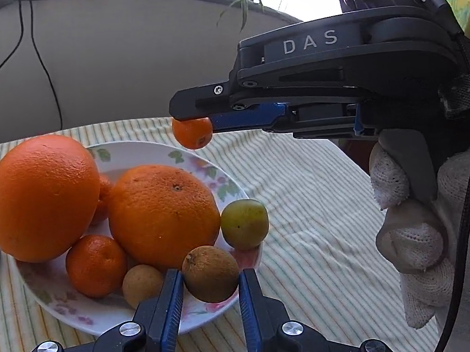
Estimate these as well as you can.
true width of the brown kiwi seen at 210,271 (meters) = 0.025
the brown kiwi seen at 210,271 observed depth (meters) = 0.117
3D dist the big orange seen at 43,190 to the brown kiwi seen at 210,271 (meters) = 0.087
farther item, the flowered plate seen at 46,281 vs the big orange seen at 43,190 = flowered plate
